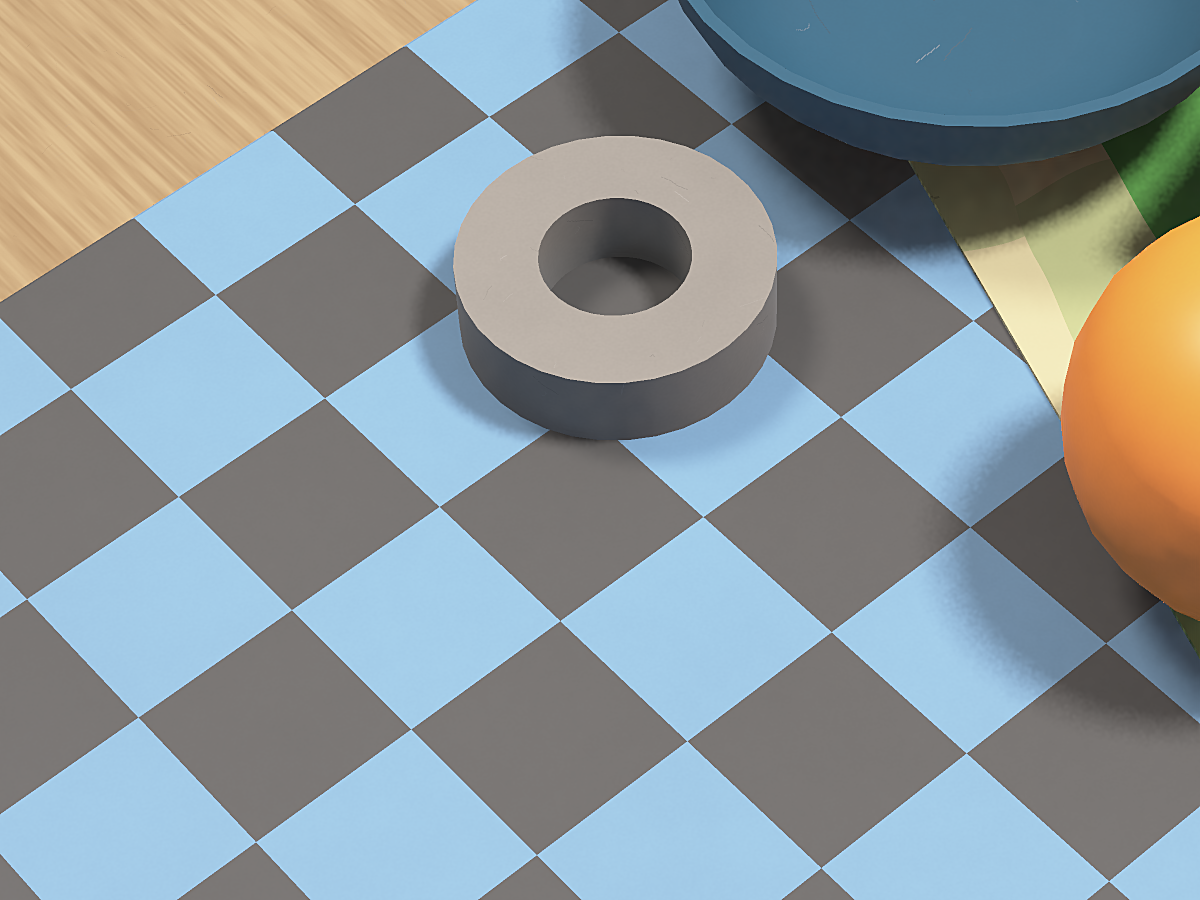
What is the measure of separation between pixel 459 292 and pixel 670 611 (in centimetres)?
8.2

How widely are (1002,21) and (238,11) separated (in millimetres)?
1338

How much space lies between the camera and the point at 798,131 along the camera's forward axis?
78.2 centimetres

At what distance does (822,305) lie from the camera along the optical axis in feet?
2.47

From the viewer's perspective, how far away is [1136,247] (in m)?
0.76

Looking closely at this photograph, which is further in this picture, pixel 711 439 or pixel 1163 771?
pixel 711 439

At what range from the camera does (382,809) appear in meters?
0.68

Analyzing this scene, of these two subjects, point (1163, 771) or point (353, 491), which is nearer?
point (1163, 771)

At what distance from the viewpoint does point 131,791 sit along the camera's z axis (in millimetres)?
685

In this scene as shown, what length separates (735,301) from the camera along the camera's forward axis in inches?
28.68

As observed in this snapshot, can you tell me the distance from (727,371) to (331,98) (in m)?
0.12

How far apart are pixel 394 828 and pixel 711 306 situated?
5.08 inches

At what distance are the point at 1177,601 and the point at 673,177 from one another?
0.15 m

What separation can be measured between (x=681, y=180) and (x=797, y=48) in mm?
57

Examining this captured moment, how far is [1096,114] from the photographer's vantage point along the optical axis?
72.7 centimetres

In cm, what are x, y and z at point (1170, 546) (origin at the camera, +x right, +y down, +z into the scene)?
(10.5, 1.8, 65.5)

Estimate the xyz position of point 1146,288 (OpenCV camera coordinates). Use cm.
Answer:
(10.2, -3.0, 66.2)

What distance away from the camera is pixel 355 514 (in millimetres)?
723

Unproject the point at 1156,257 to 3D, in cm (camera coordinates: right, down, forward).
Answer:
(10.4, -3.6, 66.8)

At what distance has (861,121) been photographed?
732mm

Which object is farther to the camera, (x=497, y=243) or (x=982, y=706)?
(x=497, y=243)
